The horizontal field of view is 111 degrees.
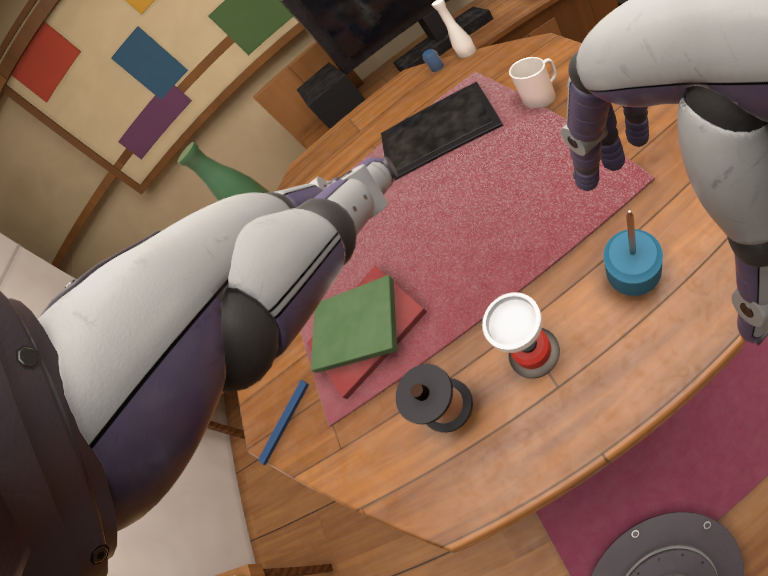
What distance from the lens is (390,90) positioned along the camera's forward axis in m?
1.40

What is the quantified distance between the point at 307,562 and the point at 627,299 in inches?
68.45

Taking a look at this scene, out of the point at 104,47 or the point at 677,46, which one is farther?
the point at 104,47

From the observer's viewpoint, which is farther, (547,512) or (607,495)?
(547,512)

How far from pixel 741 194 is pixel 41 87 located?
275.3 cm

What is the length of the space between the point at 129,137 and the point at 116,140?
91 millimetres

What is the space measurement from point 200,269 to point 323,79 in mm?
1907

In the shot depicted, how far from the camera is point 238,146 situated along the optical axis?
2408mm

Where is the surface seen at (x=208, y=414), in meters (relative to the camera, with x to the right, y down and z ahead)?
(-0.032, 0.023, 0.066)

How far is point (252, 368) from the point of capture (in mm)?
80

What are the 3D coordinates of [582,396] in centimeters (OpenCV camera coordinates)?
(33.0, 18.0, 58.9)

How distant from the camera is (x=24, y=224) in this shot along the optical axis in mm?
2032

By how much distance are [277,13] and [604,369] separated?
229.4 cm

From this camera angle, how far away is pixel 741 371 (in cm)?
94.3

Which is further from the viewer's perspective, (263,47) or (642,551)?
(263,47)

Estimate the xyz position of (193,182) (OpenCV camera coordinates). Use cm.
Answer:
(-130.4, -72.2, 244.7)

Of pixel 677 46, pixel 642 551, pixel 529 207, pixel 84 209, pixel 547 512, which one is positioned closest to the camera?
pixel 677 46

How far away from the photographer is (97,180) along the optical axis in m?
2.13

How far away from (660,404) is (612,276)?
228 millimetres

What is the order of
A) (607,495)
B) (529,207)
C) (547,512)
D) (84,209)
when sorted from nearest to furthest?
(529,207) → (607,495) → (547,512) → (84,209)

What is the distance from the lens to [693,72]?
0.214ft

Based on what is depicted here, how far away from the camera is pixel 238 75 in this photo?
1.99 metres

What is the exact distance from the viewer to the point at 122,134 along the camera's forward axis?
1.92 meters
